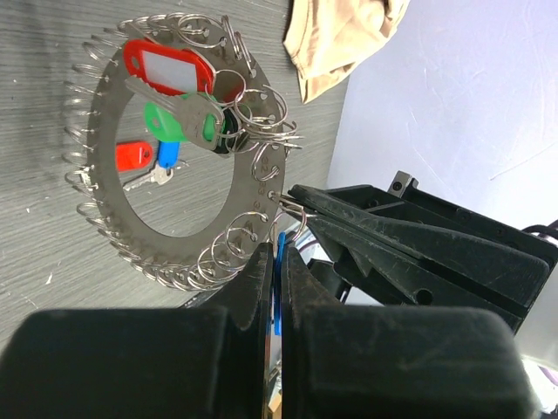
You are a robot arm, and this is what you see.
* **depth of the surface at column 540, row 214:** 63.7 centimeters.
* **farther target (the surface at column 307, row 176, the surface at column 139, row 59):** The surface at column 307, row 176.
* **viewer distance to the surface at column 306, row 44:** 42.7 centimeters.
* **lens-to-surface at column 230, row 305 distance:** 8.0 centimeters.
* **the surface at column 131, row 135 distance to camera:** 26.8 centimeters.
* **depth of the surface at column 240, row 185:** 16.4 centimeters.
